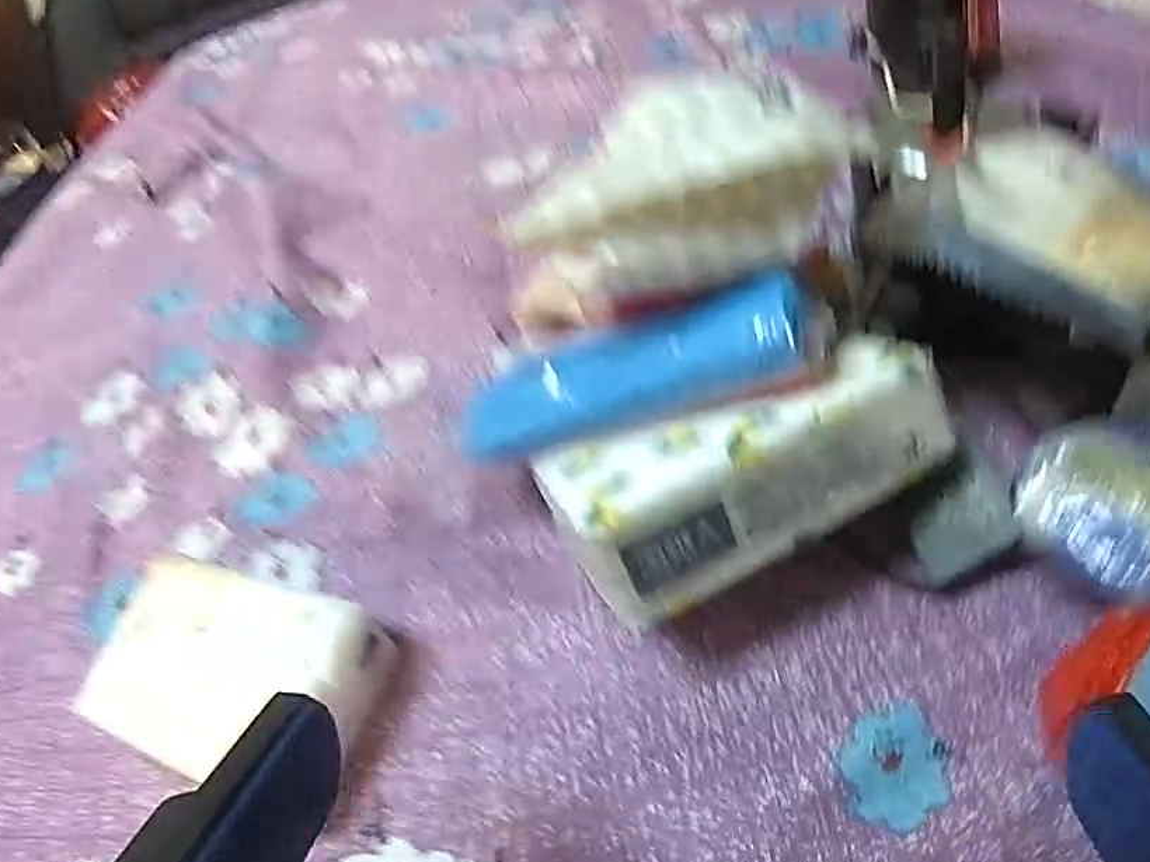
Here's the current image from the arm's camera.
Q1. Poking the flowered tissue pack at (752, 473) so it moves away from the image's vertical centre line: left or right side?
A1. left

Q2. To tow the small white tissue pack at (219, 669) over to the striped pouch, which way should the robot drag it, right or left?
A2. right

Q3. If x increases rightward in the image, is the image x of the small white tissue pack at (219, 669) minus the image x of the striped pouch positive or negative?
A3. negative

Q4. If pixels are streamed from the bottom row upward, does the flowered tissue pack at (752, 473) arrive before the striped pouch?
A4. yes

